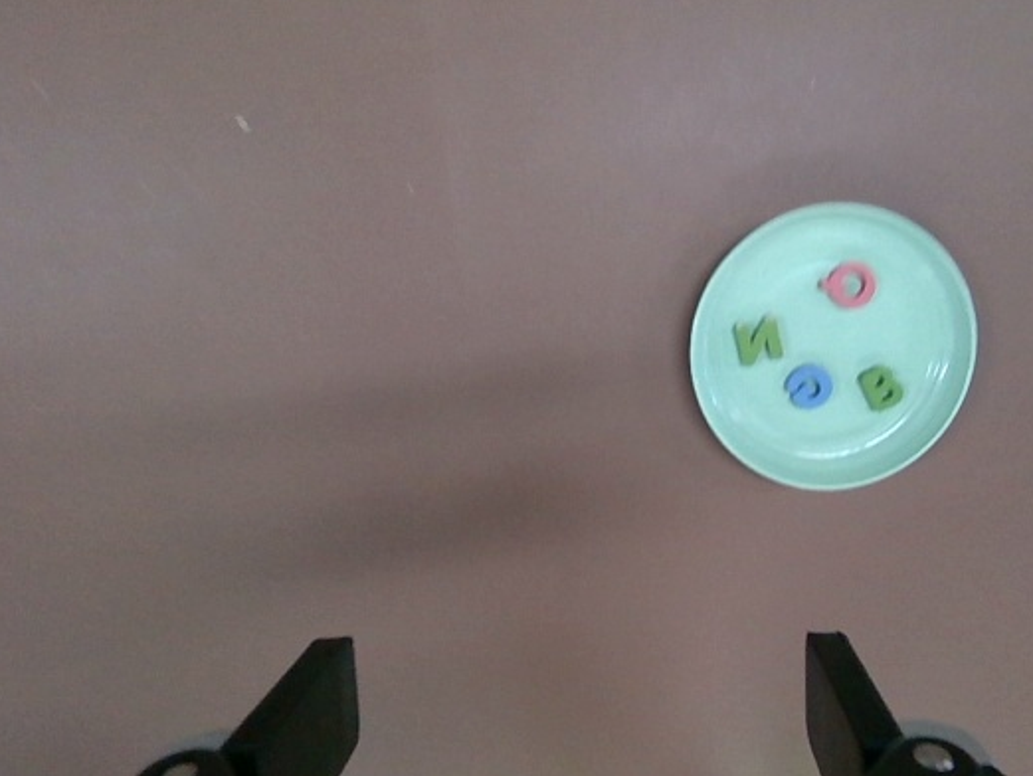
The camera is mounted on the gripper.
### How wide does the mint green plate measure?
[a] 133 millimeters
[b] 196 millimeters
[b] 196 millimeters

